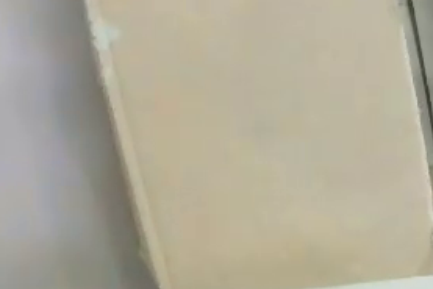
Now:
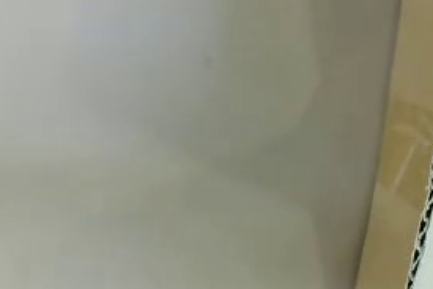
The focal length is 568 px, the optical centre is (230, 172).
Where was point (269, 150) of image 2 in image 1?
out of view
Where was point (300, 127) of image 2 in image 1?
[10, 66]
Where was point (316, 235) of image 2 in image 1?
[63, 152]
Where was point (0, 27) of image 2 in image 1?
out of view
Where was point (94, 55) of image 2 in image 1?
out of view
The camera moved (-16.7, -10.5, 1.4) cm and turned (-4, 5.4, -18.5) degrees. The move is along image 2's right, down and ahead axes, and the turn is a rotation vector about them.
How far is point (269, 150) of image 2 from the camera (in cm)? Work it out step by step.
Match in image 1: out of view, so can't triangulate
Estimated depth: about 28.6 cm
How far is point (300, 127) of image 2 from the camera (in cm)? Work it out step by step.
Match in image 1: (10, 66)
Lens distortion: too large to triangulate
Estimated depth: about 28.8 cm
